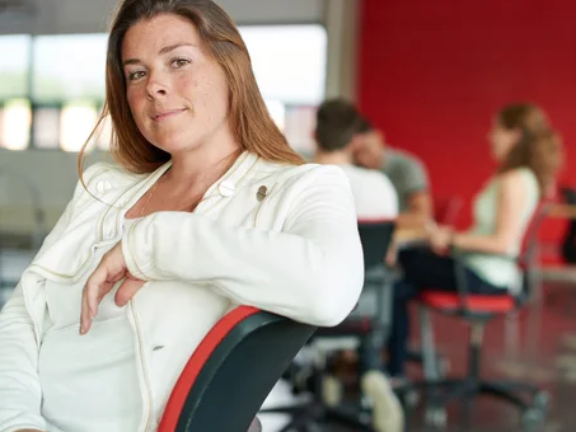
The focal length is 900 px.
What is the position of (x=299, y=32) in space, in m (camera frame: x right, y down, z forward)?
(0.08, -1.20, 5.93)

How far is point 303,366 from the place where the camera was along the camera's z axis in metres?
4.32

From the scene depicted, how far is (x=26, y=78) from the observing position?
2.86 metres

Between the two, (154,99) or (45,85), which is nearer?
(154,99)

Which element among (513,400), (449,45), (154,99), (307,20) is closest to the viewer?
(154,99)

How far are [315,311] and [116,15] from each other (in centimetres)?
61

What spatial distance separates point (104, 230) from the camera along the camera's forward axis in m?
1.42

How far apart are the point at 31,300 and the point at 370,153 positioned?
11.5ft

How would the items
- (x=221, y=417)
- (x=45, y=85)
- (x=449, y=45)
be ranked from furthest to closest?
1. (x=449, y=45)
2. (x=45, y=85)
3. (x=221, y=417)

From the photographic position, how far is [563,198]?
8.09 m

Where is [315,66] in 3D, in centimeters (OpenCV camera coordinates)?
(21, -113, 682)

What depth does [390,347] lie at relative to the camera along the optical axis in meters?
4.50

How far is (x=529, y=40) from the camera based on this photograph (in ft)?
31.7

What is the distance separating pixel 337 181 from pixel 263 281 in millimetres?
260

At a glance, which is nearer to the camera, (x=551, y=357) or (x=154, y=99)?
(x=154, y=99)

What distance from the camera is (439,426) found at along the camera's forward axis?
3.83 meters

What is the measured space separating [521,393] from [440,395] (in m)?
0.70

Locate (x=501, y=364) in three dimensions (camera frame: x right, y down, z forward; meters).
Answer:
(1.23, 0.85, 5.15)

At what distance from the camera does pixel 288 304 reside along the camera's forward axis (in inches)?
44.0

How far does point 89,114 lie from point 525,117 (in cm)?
205

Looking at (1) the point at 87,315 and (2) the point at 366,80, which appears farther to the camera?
(2) the point at 366,80

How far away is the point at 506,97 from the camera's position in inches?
383

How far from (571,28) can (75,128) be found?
7.73m
